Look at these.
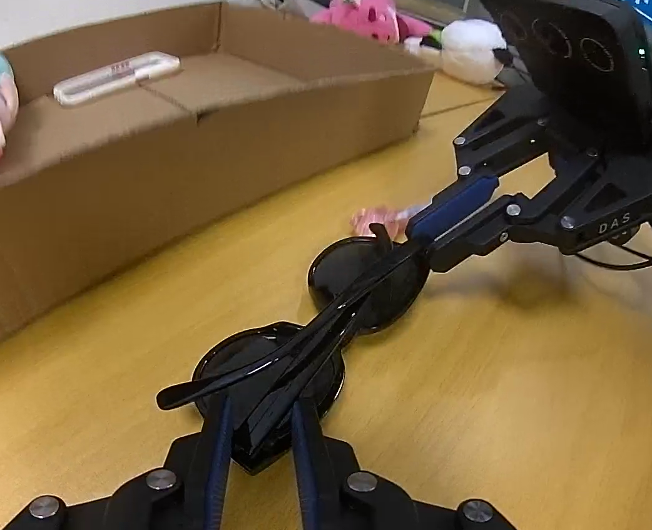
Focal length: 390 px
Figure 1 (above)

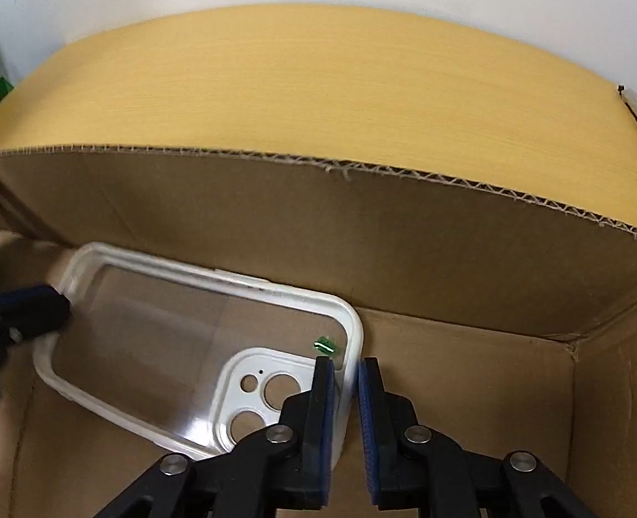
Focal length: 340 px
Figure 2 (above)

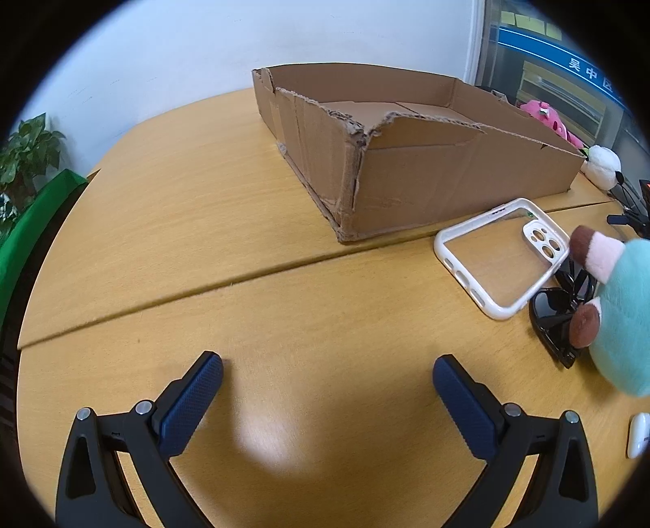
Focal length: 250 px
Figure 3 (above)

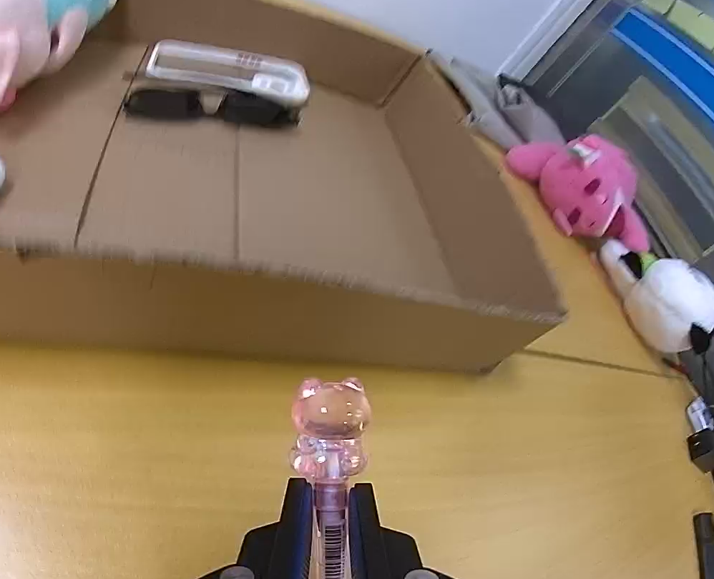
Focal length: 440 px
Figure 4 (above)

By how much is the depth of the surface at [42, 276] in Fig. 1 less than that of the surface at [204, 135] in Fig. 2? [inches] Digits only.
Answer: 3.0
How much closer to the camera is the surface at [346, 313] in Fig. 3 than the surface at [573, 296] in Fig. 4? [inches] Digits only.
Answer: 12.9
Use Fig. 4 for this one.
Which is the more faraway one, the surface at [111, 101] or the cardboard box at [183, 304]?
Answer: surface at [111, 101]
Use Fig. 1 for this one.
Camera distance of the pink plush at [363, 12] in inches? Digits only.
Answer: 22.8
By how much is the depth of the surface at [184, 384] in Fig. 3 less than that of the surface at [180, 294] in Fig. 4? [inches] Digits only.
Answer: 2.7
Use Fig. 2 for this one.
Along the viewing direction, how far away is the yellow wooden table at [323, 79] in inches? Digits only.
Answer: 10.1
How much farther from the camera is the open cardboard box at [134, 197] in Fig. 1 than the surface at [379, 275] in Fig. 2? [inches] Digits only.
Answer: 1.8
